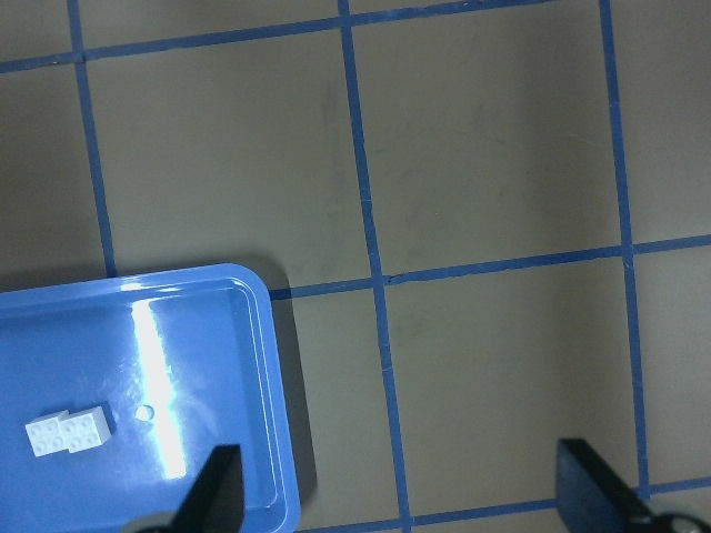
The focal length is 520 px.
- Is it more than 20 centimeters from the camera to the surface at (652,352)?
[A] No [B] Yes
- B
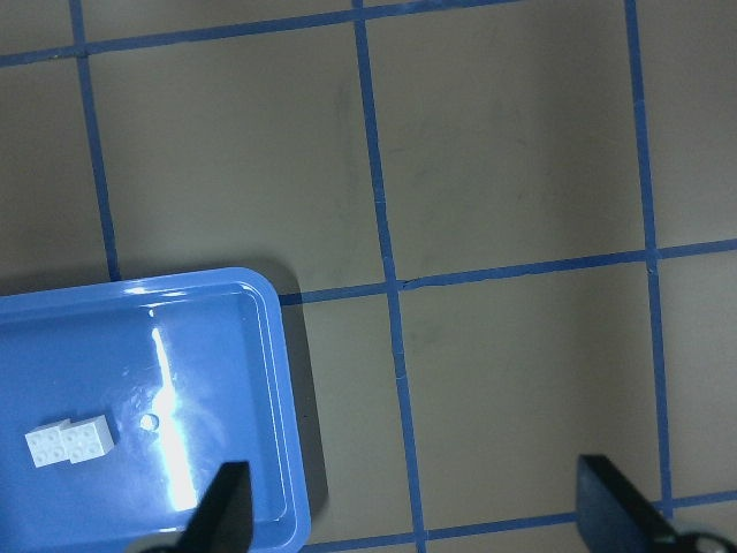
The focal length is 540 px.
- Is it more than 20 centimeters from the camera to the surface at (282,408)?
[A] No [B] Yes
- B
